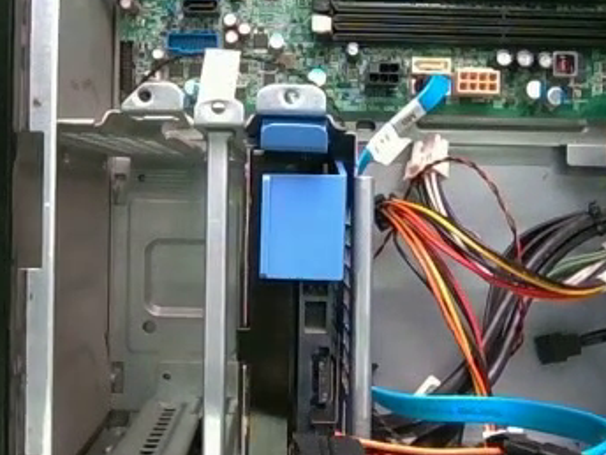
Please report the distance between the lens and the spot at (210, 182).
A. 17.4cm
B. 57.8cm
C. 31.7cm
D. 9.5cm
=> A.
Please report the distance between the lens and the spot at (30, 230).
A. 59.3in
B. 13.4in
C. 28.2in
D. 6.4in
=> D.
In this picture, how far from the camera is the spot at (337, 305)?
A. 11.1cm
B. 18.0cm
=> B.
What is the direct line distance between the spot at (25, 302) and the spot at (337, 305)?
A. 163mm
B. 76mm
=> B.
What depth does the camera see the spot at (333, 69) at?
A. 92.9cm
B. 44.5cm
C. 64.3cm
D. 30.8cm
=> D.
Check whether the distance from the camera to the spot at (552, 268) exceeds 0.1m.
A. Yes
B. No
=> A.
